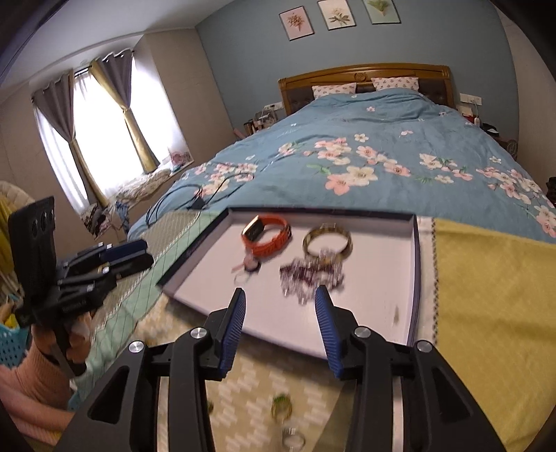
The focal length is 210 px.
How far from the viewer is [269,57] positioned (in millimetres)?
1749

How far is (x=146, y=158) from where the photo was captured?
2037 mm

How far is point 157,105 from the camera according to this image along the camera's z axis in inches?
74.45

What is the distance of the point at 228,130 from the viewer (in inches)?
103.55

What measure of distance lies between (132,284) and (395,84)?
2088 mm

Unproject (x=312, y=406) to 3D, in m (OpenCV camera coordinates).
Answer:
(0.027, 0.132, 0.132)

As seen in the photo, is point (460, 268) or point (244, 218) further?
point (244, 218)

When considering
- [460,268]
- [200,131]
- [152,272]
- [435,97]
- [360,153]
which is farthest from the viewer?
[200,131]

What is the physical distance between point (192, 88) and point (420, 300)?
292.6 cm

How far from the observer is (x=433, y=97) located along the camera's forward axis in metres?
1.182

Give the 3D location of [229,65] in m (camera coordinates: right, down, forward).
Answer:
(-0.633, -2.234, 1.985)

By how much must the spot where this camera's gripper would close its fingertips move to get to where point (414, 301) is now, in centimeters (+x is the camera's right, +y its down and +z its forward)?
(11.5, 1.6, 2.3)

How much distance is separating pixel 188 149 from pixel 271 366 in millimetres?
2586

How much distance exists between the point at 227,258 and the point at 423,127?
3.735ft

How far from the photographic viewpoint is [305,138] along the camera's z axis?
818 millimetres

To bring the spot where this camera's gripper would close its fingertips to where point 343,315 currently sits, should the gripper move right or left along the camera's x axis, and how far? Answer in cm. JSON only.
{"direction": "right", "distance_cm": 2.9}

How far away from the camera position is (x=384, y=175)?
494mm

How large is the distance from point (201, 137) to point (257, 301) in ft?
8.683

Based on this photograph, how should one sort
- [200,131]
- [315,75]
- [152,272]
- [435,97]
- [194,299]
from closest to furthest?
[194,299], [152,272], [435,97], [315,75], [200,131]

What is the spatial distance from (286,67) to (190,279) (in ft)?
8.095

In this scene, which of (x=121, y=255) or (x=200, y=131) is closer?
(x=121, y=255)

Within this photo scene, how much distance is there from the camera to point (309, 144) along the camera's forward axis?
2.398 ft

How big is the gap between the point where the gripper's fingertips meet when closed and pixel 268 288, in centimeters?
11.4

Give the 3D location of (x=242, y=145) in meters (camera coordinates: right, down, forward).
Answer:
(-0.229, -0.591, 1.223)

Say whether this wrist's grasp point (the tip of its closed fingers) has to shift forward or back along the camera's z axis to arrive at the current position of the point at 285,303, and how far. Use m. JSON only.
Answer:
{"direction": "forward", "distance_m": 0.090}

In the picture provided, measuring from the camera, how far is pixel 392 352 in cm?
6.7
